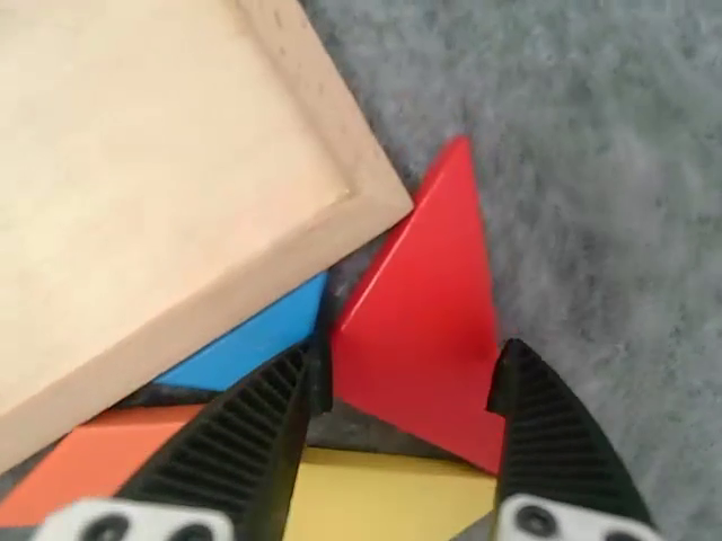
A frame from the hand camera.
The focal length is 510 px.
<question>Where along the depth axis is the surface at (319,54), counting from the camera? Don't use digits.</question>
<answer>eleven centimetres</answer>
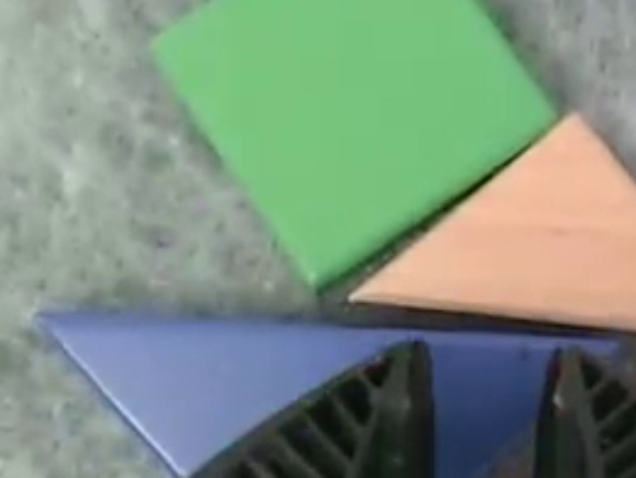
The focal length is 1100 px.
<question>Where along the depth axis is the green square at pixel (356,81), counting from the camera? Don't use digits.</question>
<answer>thirteen centimetres</answer>
